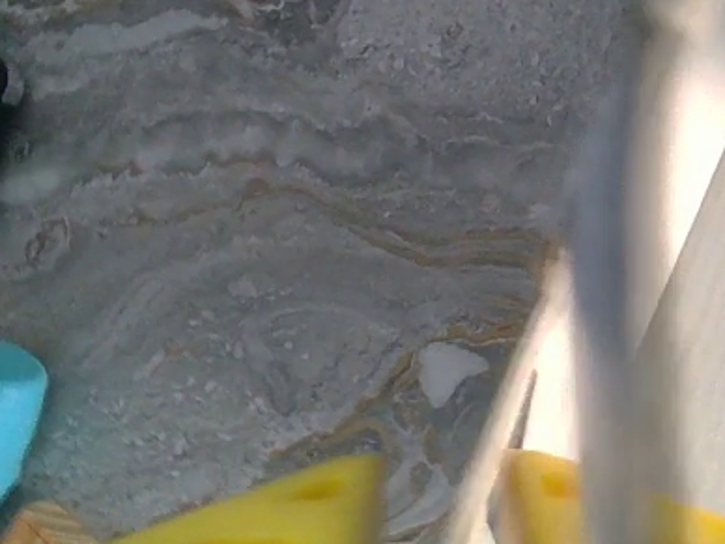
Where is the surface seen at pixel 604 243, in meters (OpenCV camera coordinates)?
(0.072, -0.008, 0.213)

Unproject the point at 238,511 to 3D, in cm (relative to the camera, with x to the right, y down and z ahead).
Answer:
(-1.2, 2.4, 7.8)

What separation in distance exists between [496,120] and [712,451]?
117mm

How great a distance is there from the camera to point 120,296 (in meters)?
0.273

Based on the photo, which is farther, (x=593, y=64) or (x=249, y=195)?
(x=249, y=195)

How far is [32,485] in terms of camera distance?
27.8cm

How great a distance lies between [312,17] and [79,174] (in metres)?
0.107

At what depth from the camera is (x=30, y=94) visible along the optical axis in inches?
11.62

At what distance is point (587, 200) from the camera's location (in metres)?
0.218

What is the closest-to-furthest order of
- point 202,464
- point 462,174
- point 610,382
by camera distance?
1. point 610,382
2. point 462,174
3. point 202,464

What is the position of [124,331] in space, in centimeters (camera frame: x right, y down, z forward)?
(-8.4, 2.1, 27.1)

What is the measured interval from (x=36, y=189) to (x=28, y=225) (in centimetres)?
1.4

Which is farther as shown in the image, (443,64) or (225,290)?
(225,290)

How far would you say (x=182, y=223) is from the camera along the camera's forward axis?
0.267 m

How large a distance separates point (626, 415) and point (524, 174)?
0.257 feet

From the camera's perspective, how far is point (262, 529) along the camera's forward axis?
0.074m

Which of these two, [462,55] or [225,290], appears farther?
[225,290]

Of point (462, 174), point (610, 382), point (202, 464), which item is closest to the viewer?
point (610, 382)

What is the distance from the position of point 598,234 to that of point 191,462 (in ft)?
0.505

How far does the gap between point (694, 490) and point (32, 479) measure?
224mm

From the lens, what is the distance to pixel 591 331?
0.699ft

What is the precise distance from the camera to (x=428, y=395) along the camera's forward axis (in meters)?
0.231

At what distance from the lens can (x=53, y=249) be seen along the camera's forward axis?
0.933 ft
